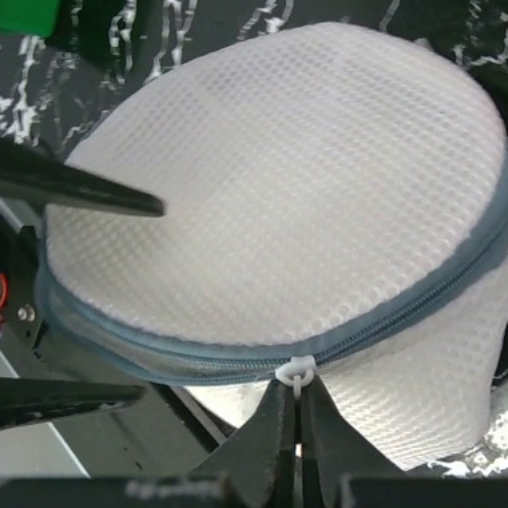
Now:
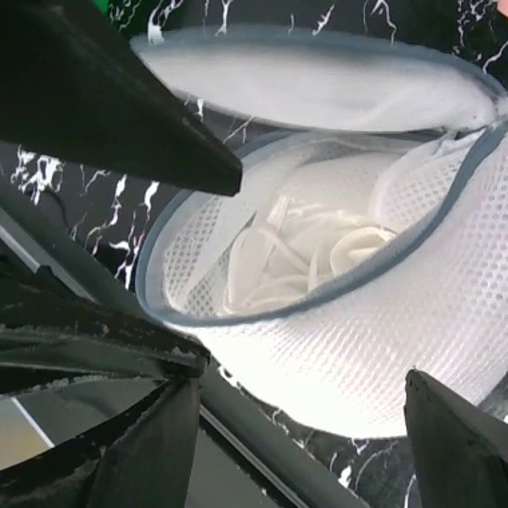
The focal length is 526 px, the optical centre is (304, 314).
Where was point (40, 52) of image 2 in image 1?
moved
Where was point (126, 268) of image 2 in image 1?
hidden
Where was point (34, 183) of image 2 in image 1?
[12, 135]
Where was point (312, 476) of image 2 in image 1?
hidden
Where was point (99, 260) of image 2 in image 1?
hidden
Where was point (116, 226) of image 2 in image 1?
hidden
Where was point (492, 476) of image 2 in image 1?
on the gripper
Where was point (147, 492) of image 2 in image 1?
on the gripper
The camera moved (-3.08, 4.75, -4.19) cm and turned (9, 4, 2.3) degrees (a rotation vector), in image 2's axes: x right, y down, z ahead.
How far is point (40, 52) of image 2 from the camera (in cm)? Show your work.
Match in image 1: it moved, so can't triangulate
Depth by eye ≈ 11.3 cm
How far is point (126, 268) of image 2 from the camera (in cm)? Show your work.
Match in image 1: hidden, so can't triangulate
Depth by eye ≈ 41.3 cm
